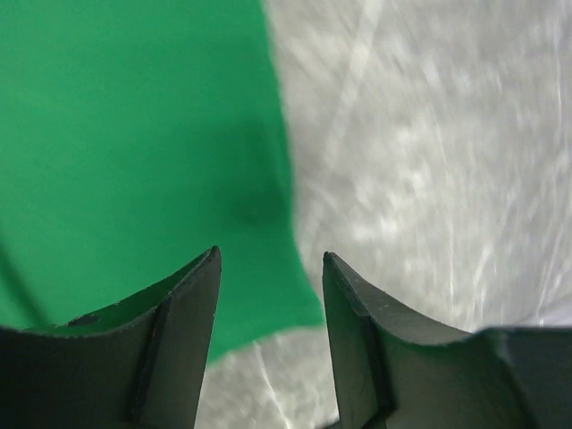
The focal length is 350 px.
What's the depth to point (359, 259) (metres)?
About 0.288 metres.
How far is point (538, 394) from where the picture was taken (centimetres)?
Somewhere near 2.9 centimetres.
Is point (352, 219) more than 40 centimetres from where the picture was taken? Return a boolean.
false
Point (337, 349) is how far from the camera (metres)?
0.112 metres from the camera.
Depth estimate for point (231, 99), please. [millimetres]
Depth: 211 millimetres.
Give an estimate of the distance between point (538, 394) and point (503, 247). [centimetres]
40.8 centimetres or so.
